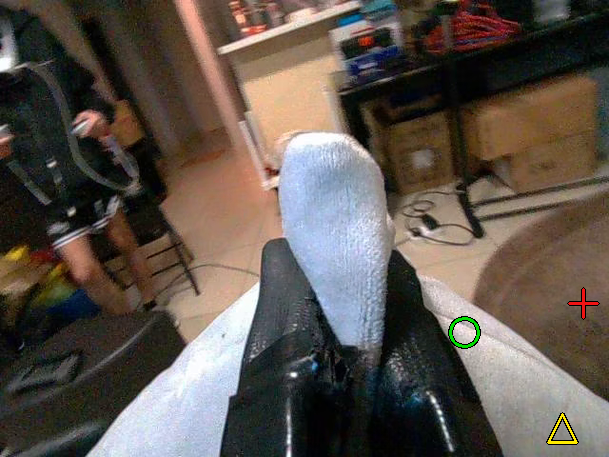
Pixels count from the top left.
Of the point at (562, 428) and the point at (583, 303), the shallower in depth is the point at (562, 428).
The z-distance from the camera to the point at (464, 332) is 83 mm.
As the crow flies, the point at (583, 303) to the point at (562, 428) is 527 mm.
